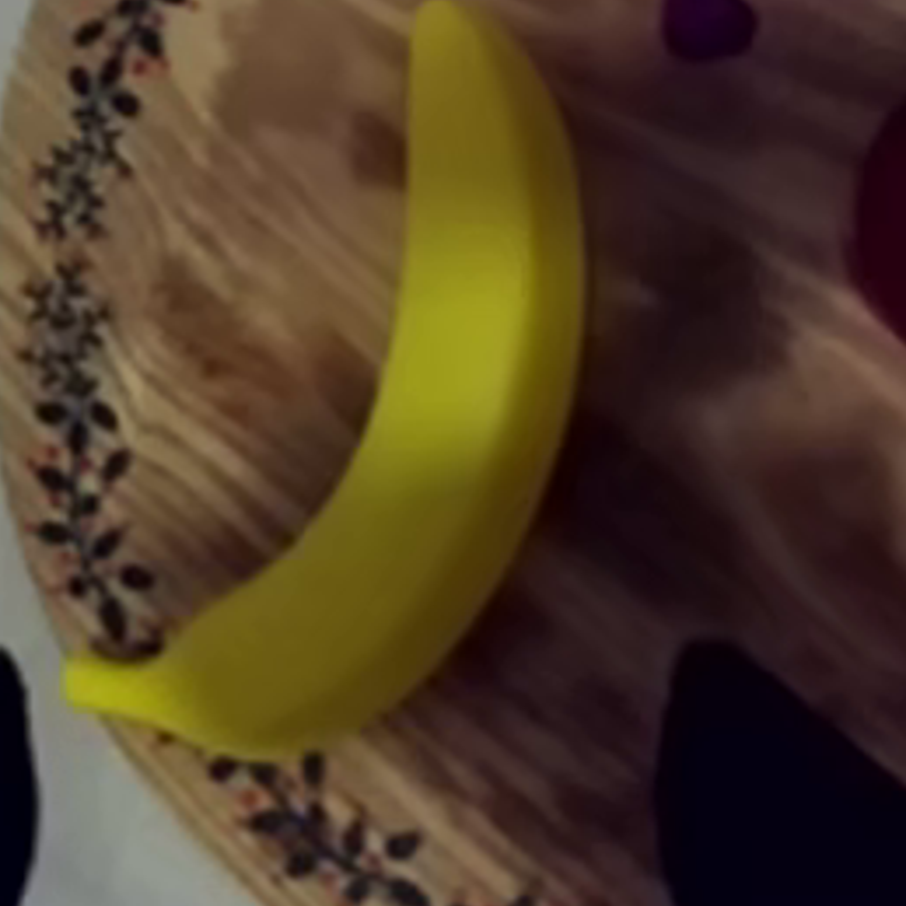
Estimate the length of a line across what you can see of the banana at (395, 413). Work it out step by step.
Real span ≈ 12.8 cm
Endpoints: (213, 753), (558, 112)
Apparent span = √((558 − 213)² + (753 − 112)²) = 728 px
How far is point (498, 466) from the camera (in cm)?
21.5
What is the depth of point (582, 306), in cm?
22.1
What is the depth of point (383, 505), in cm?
22.0
